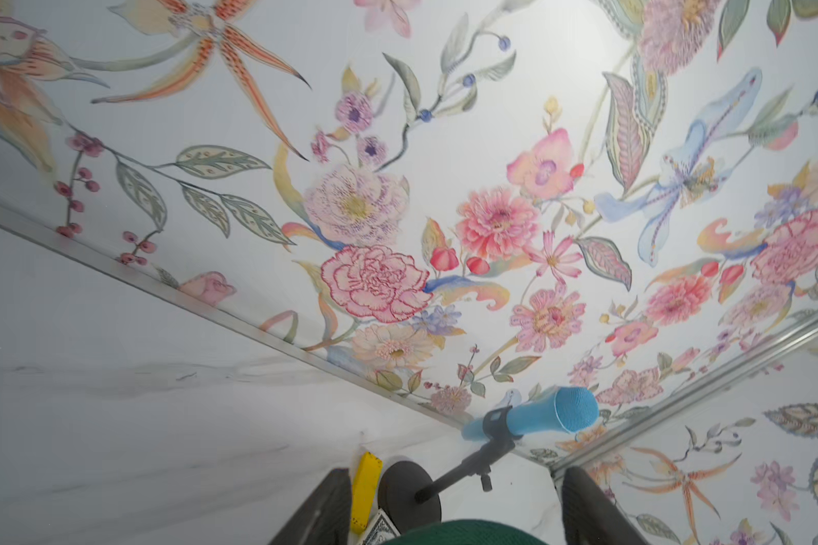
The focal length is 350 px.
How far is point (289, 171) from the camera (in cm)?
39.0
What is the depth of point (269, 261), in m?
0.447
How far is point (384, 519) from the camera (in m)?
0.436
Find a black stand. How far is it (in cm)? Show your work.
Pixel: (410, 491)
Endpoints: (384, 510), (520, 436)
Apparent size = sqrt((520 - 384)^2 + (510 - 436)^2) = 155 px
Physical size ≈ 20.1 cm
Depth = focal length * physical size / apparent size = 350 * 20.1 / 155 = 45.4 cm
